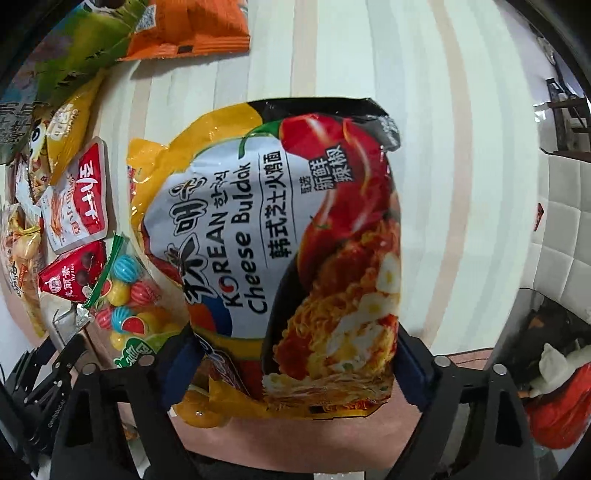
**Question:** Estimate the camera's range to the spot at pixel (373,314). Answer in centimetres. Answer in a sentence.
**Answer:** The camera is separated from the spot at pixel (373,314) by 6.6 cm.

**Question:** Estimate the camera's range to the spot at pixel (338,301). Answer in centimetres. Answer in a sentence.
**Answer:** The camera is separated from the spot at pixel (338,301) by 6.6 cm.

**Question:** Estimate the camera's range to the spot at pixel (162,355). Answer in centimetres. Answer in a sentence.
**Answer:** The camera is separated from the spot at pixel (162,355) by 7.0 cm.

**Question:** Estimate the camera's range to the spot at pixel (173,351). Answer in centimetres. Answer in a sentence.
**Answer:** The camera is separated from the spot at pixel (173,351) by 7.4 cm.

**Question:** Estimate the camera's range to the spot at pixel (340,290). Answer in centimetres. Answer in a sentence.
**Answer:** The camera is separated from the spot at pixel (340,290) by 6.5 cm.

